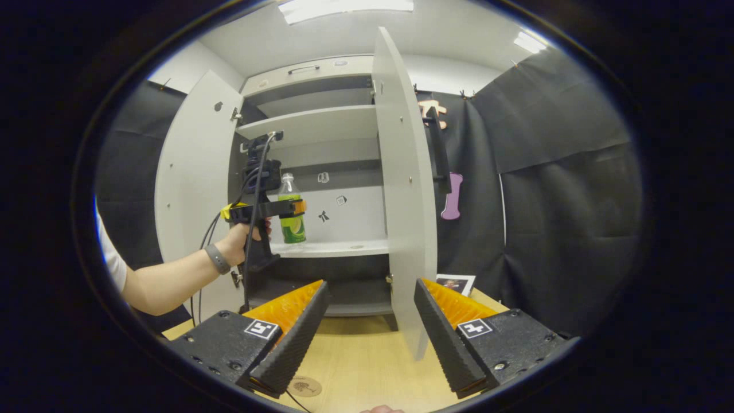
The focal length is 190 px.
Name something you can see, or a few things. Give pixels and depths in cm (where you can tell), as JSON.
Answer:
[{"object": "black cable", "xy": [251, 229]}, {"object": "white short sleeve", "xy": [112, 266]}, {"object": "grey wristband", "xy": [214, 256], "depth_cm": 22.4}, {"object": "round coaster", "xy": [305, 385]}]

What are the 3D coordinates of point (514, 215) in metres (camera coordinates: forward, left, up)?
(0.827, -0.860, -0.031)

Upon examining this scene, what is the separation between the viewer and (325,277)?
77.8 centimetres

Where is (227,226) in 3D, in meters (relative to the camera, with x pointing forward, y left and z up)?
(0.445, 0.435, -0.055)

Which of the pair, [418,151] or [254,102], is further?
[254,102]

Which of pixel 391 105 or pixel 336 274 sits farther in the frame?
pixel 336 274

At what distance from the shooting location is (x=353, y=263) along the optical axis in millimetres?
779

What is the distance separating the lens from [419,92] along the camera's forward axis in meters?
1.01

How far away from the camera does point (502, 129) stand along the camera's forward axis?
2.587ft

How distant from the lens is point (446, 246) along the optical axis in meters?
0.99

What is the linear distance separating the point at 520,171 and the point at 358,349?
3.888ft

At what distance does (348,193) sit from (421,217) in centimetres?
59.5

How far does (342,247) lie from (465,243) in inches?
31.95

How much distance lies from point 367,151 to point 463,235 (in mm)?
764

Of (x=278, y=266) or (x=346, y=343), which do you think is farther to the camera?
(x=278, y=266)

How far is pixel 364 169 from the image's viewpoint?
0.76m

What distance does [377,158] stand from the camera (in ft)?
2.49

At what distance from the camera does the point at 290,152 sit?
747 mm
